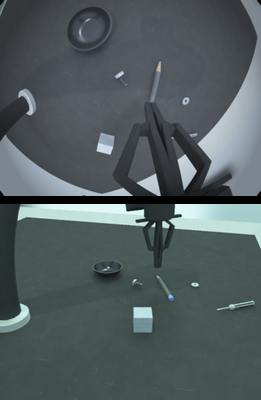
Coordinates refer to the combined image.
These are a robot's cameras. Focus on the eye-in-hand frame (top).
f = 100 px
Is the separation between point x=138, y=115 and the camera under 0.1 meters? no
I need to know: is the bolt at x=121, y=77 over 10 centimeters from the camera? yes
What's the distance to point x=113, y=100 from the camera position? 0.219 meters
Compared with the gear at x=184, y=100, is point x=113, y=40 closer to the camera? yes
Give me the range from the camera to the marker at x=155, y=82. 0.194 meters
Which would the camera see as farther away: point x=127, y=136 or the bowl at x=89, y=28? point x=127, y=136
